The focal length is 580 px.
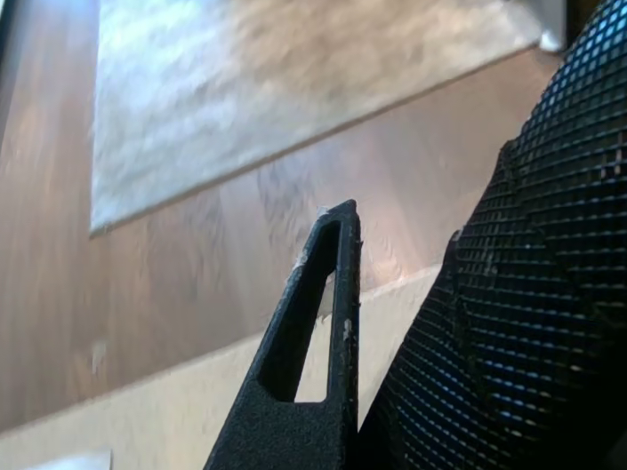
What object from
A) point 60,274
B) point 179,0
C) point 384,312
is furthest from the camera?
point 179,0

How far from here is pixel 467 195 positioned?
4.909 feet

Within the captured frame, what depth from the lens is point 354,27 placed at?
6.915 feet

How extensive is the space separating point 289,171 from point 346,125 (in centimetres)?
23.1

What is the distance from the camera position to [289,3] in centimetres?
235.1

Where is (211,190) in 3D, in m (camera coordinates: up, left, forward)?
(0.139, 0.316, 1.865)

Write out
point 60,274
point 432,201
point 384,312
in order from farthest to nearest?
point 60,274
point 432,201
point 384,312

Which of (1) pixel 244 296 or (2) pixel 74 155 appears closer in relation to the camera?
(1) pixel 244 296

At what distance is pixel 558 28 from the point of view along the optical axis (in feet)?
5.30

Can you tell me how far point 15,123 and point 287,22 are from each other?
3.973 feet

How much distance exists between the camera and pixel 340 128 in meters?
1.83

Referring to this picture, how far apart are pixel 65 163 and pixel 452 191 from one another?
1.47 m

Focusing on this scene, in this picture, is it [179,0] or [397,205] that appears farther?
[179,0]

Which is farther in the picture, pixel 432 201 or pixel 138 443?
pixel 432 201

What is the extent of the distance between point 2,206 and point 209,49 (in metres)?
0.97

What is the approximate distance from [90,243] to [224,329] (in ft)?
2.12

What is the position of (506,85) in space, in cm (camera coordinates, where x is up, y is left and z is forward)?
(44.6, -57.6, 168.2)

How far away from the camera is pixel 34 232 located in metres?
2.06

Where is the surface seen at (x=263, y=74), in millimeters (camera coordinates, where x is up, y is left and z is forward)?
(580, 174, 2129)

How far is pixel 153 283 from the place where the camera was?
1.73 meters

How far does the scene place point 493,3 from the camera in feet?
6.29

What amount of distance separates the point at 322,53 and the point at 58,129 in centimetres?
109.7

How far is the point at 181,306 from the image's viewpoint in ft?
5.38
